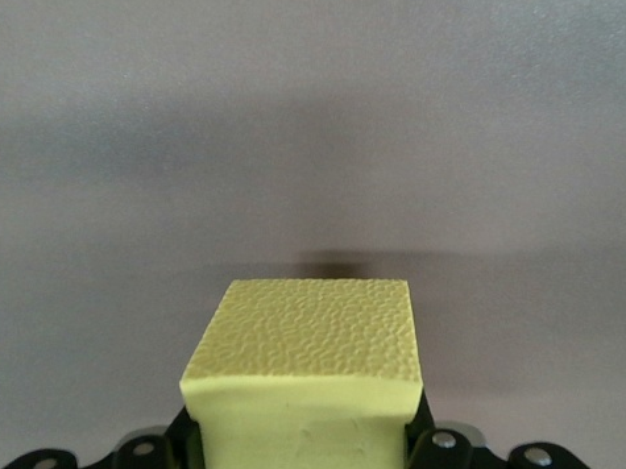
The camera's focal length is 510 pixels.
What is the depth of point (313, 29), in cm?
18.8
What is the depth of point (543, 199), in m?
0.196
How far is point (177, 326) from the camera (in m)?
0.221
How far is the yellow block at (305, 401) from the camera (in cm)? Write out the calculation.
Physical span: about 5.8 cm
Edge pixels: (185, 401), (418, 401)
Span in the image = 418 - 185 = 233 px
Distance = focal length * physical span / span in the image = 510 * 5.8 / 233 = 12.7 cm
